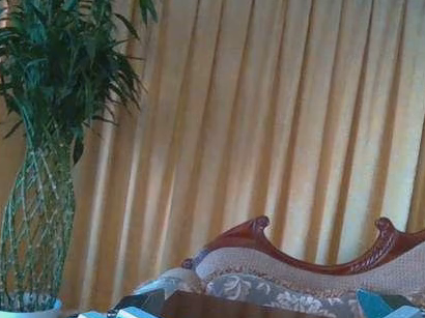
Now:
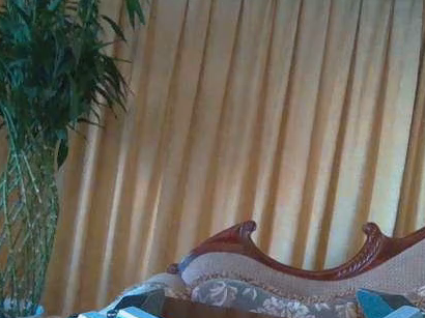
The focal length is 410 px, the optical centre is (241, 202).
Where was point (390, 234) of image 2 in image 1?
[403, 229]
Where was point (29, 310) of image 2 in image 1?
[47, 304]
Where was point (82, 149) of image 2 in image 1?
[96, 146]
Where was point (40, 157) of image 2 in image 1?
[57, 155]
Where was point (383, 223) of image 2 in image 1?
[395, 218]
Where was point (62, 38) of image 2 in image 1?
[77, 37]
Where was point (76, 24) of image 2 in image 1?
[90, 23]
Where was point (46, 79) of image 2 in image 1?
[61, 77]
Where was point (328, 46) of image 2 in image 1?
[340, 40]
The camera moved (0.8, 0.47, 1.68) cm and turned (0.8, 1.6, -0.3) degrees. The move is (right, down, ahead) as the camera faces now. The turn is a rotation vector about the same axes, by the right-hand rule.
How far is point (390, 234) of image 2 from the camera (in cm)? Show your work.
Same point in image 1: (403, 229)
Lens distortion: small
Without the rotation = (403, 229) rotated by (-0.8, -1.6, 0.3) degrees = (390, 235)
Shift in y = 235 - 234 = 1 px, too small to triangulate
Estimated depth ~ 231.3 cm
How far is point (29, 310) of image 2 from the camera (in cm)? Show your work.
Same point in image 1: (47, 304)
Lens distortion: small
Without the rotation = (47, 304) rotated by (-0.8, -1.6, 0.3) degrees = (32, 310)
Shift in x = 32 - 29 = 3 px, too small to triangulate
Estimated depth ~ 187.3 cm
